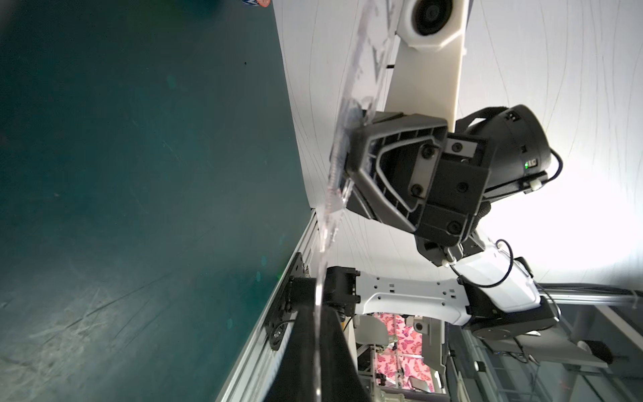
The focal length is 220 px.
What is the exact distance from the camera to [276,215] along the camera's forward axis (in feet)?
1.500

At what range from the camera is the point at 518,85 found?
0.525m

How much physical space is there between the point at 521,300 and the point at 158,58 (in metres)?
0.553

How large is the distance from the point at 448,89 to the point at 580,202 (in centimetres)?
77.5

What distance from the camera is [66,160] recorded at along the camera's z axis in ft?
0.494

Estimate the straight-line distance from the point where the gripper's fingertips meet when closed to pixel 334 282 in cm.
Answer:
37.4

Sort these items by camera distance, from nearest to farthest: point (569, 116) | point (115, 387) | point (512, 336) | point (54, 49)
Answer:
point (54, 49) < point (115, 387) < point (512, 336) < point (569, 116)

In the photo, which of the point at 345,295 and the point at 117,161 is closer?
the point at 117,161

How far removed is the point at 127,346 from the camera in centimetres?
17.8

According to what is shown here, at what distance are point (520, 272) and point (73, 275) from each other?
0.500 m

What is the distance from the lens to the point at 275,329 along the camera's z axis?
400mm

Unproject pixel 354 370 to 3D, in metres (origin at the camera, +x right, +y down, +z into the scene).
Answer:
(0.010, 0.045, 0.062)

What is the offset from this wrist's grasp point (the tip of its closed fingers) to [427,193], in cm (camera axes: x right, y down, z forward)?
(6.8, -5.1, 4.5)

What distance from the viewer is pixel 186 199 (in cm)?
24.5

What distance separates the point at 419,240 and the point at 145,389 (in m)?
0.252

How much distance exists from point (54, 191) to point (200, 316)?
0.173m

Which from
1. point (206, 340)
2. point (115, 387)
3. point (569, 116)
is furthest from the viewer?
point (569, 116)

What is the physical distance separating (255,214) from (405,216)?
28.7 centimetres

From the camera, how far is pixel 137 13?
205 millimetres

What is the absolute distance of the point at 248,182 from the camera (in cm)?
36.5

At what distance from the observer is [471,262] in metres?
0.307

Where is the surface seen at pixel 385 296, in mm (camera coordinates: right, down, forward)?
(129, 181, 429)

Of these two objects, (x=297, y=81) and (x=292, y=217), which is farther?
(x=297, y=81)

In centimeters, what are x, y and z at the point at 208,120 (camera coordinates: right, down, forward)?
(-13.9, -8.9, 28.6)

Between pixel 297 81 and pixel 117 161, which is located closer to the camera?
pixel 117 161

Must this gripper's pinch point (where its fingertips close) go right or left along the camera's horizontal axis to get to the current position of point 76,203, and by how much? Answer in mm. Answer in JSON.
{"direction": "left", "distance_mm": 166}

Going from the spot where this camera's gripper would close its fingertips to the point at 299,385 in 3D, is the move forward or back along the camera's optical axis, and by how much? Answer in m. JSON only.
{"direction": "back", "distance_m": 0.038}
